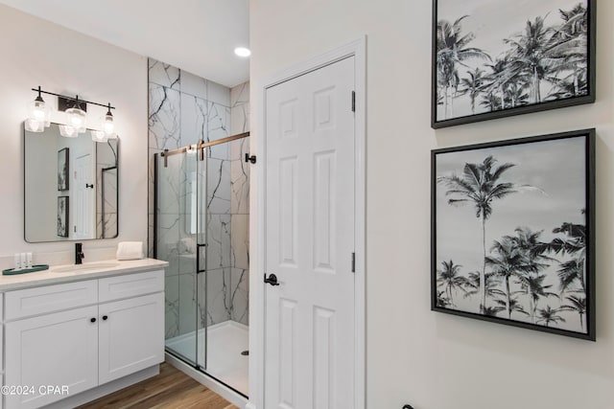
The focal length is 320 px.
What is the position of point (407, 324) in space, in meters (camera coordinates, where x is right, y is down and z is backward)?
(0.43, 0.51, -1.35)

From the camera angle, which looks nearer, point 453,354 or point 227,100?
point 453,354

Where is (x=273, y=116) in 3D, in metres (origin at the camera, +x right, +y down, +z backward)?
(-0.20, -0.53, -1.91)

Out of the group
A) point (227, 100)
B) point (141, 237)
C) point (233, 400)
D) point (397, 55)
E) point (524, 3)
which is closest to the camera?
point (524, 3)

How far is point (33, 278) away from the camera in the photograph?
6.75 ft

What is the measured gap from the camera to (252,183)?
2.05 m

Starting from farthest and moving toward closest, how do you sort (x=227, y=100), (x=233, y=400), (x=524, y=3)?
(x=227, y=100) > (x=233, y=400) > (x=524, y=3)

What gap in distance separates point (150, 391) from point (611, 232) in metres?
2.94

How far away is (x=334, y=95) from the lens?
1620mm

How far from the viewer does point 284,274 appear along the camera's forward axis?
1.84m

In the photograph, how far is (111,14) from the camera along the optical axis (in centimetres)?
238

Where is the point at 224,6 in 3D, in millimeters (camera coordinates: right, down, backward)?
(-592, -1434, -2281)

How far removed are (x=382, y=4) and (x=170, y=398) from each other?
2.87 m

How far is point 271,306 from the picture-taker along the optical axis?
1.91 m

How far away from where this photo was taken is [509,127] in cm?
110

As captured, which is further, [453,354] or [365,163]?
[365,163]

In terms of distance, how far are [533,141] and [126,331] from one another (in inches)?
111

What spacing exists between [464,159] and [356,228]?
0.56 metres

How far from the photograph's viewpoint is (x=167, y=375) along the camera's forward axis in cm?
268

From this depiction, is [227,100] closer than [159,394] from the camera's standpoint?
No

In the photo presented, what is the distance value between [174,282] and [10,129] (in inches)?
68.0

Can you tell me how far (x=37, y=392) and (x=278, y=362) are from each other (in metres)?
1.57

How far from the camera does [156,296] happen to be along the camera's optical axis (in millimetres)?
2635
